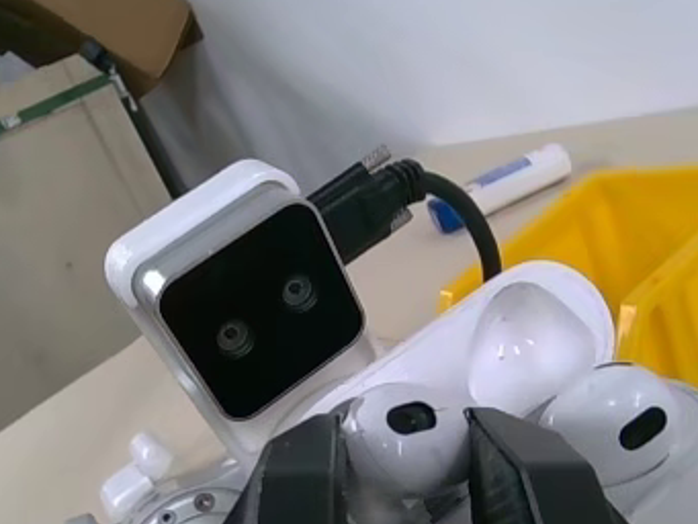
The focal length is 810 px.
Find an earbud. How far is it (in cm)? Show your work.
Position in the image: (617, 414)
Opposite edges: (580, 379), (662, 462)
Span in pixels = √((662 − 580)² + (462 − 379)²) = 117 px
Real span ≈ 1.6 cm
Depth = focal length × real span ÷ span in pixels = 810 × 1.6 ÷ 117 = 11.1 cm
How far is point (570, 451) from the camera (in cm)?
8.2
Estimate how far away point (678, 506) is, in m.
0.114
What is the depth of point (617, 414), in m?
0.112
